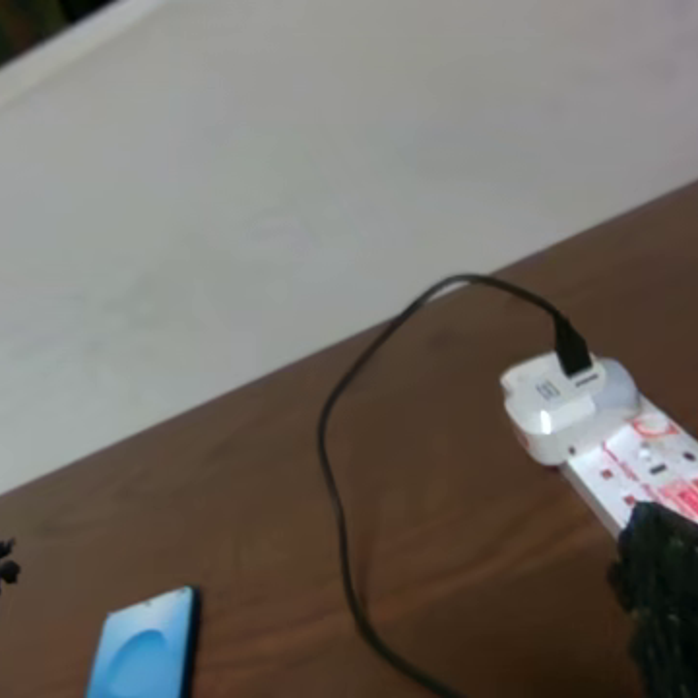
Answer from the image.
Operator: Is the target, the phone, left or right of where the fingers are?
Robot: left
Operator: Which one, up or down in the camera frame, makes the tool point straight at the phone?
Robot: down
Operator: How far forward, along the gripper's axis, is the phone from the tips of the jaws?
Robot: roughly 20.6 cm
